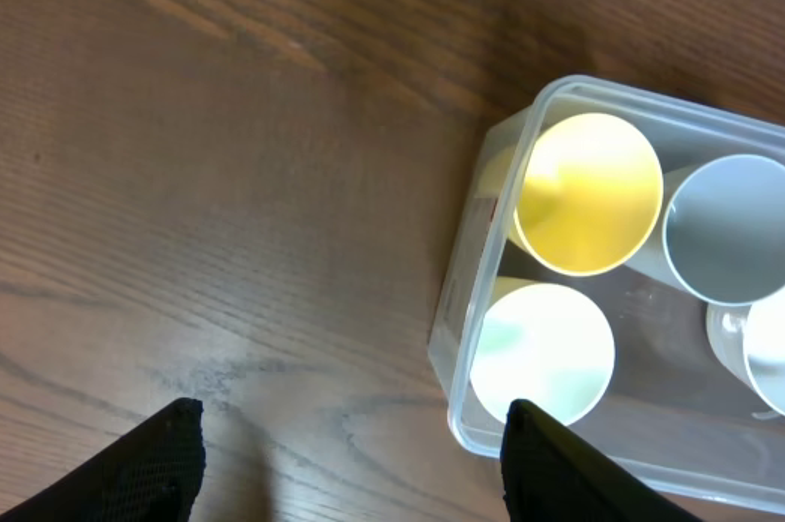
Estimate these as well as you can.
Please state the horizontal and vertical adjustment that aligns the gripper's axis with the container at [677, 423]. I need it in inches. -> The alignment correction needed for the container at [677, 423] in the gripper's own frame is 9.6 inches to the right and 7.7 inches down.
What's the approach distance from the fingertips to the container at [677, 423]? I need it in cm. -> To be level with the container at [677, 423], the gripper must still advance 19.3 centimeters.
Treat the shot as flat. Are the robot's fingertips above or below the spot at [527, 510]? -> The robot's fingertips appear above the spot at [527, 510] in the shot.
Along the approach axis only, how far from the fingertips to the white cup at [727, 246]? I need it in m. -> The along-axis distance from the fingertips to the white cup at [727, 246] works out to 0.177 meters.
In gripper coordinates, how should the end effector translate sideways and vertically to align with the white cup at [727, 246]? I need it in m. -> The alignment correction needed for the white cup at [727, 246] in the end effector's frame is 0.216 meters to the right and 0.045 meters down.
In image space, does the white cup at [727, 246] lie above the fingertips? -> Yes.
